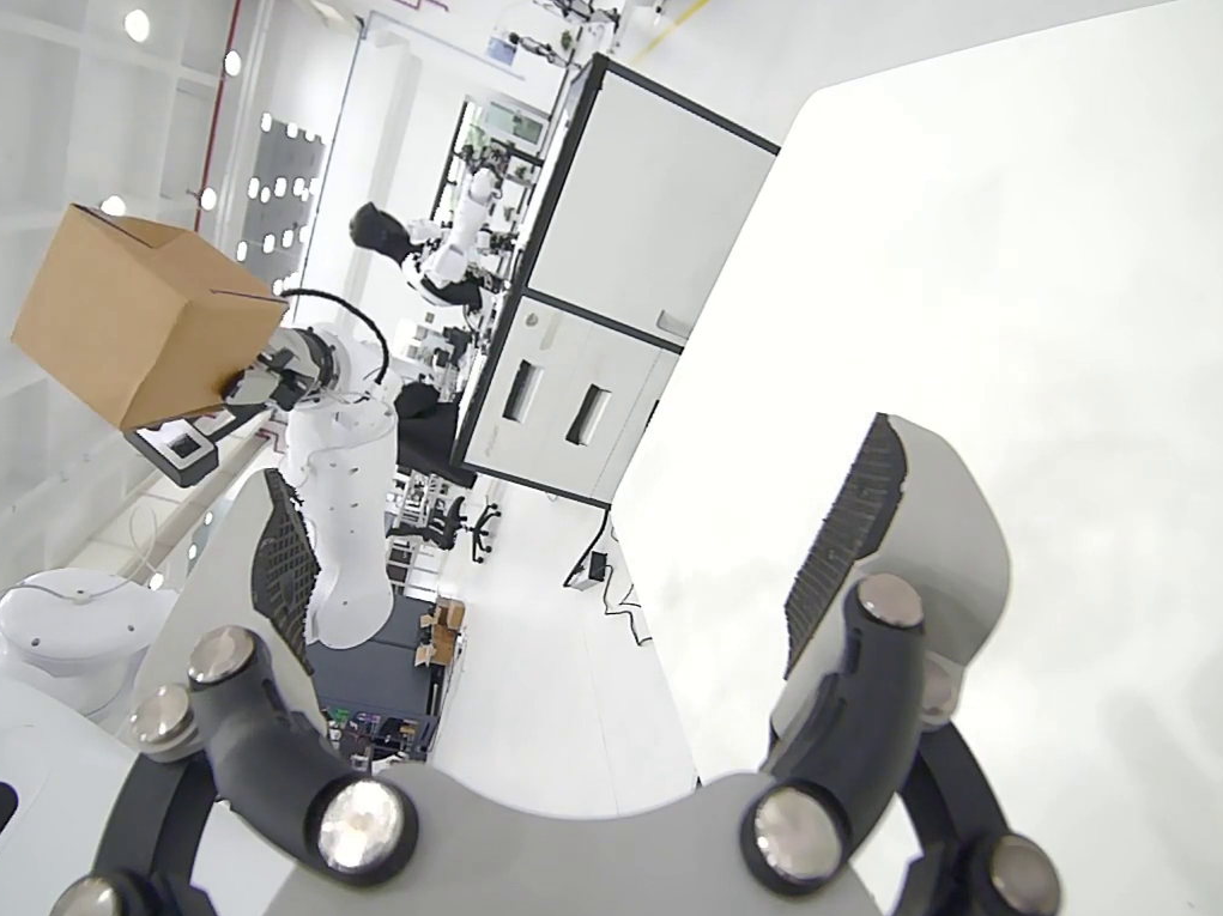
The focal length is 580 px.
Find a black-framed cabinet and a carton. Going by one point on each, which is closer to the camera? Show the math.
Black-framed cabinet: at (592, 307), depth: about 102.6 cm
Carton: at (143, 325), depth: about 27.4 cm
Compare the depths: 27.4 < 102.6
Closer to the camera: carton
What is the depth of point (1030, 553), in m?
0.279
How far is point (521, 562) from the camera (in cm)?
376.4
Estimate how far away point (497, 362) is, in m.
1.055
